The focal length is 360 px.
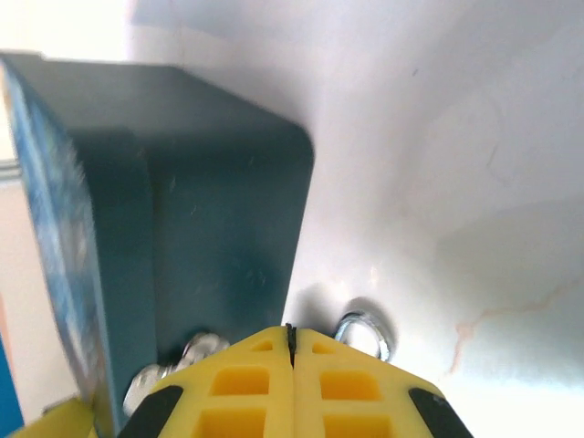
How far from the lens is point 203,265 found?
115 mm

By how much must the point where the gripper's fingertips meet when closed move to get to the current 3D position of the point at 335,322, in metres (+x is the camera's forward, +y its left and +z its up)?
(0.044, -0.016, -0.006)

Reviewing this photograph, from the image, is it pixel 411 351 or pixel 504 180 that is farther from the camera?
pixel 411 351

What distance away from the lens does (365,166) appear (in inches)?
4.39

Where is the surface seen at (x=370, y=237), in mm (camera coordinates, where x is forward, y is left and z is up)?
(116, -26, -6)

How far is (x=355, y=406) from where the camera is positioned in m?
0.059

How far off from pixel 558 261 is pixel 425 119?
0.045 metres

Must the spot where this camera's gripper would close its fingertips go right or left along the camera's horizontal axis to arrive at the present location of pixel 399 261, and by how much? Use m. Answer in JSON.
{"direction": "right", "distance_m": 0.032}

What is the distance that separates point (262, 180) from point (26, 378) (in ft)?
2.470

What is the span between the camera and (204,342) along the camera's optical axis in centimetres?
13.2

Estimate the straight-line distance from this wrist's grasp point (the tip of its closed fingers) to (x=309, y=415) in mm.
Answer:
38

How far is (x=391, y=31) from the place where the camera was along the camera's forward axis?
9.5 centimetres

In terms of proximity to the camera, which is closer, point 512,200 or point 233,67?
point 512,200

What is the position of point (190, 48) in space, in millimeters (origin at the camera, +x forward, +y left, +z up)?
(175, 49, 84)

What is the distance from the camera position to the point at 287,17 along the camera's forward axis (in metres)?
0.122

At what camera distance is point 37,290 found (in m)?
0.690

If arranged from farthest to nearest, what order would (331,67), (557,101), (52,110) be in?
(331,67) > (52,110) > (557,101)

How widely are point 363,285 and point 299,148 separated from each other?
5.2 centimetres

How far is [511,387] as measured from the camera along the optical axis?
92 mm

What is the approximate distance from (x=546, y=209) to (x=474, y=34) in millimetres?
42

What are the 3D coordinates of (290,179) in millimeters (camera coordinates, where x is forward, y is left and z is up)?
(123, 0, 14)

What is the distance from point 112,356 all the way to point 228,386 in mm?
53

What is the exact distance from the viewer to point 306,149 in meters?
0.124

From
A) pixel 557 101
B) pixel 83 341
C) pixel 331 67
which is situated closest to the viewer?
pixel 557 101

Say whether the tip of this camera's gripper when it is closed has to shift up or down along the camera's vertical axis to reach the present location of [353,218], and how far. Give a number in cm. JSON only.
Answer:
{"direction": "up", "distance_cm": 3.4}

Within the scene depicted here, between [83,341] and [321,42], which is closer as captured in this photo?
[321,42]
